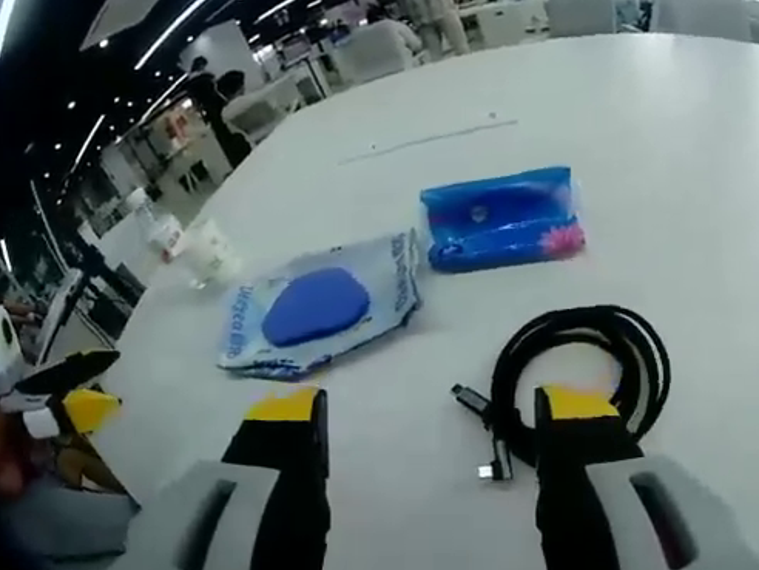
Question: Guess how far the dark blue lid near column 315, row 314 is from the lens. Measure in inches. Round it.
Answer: 10 in

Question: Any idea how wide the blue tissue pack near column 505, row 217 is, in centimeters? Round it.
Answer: 7 cm

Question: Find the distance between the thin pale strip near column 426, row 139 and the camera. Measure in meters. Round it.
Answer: 0.47 m

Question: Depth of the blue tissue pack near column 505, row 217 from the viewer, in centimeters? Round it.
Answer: 26 cm

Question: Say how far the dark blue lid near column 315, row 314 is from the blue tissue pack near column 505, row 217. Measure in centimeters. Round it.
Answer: 18 cm

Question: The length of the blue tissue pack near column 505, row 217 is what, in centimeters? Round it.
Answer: 13 cm

